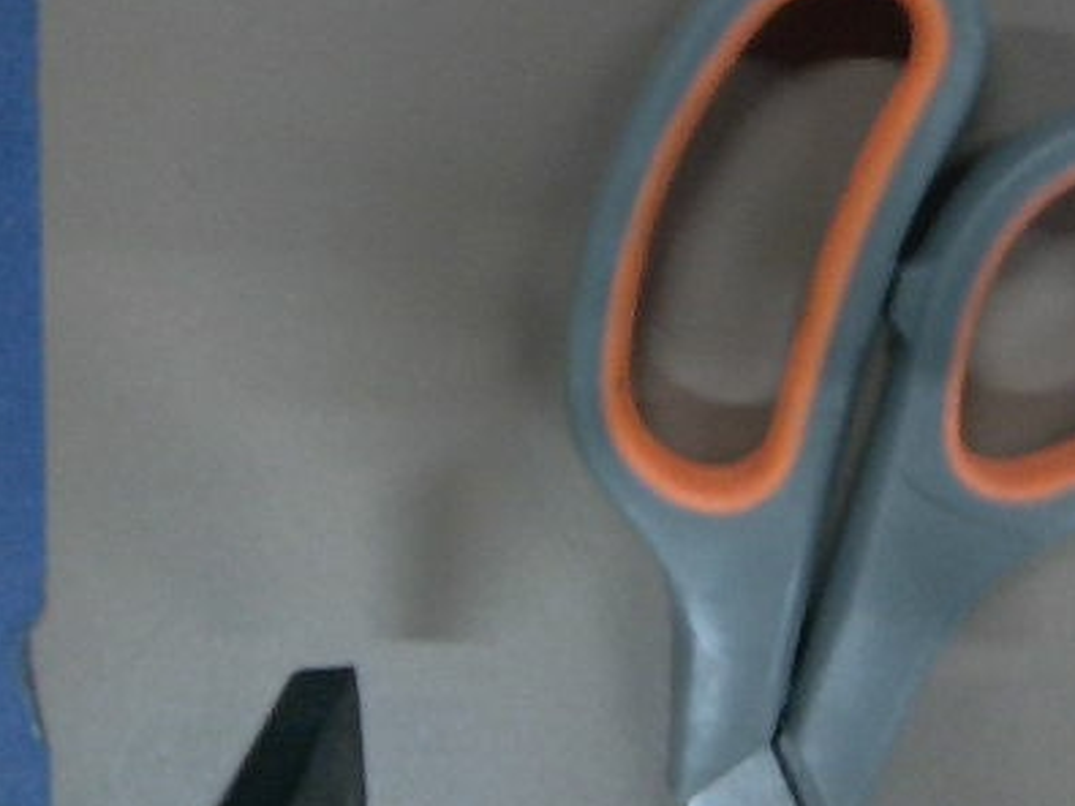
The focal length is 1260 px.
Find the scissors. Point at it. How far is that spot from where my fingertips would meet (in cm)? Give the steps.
Where the fingertips would meet: pixel (731, 688), depth ~ 16.0 cm
Scissors: pixel (804, 652), depth ~ 15.0 cm
Ahead = object depth - fingertip depth = 15.0 - 16.0 = -1.0 cm
Right of the fingertips ~ 0.8 cm
Down from the fingertips ~ -0.8 cm
Total distance = sqrt(ahead**2 + right**2 + down**2) = sqrt((-1.0)**2 + 0.8**2 + (-0.8)**2) = 1.5 cm
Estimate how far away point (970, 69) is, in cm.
13.4
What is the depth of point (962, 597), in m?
0.146
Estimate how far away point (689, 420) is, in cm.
15.2
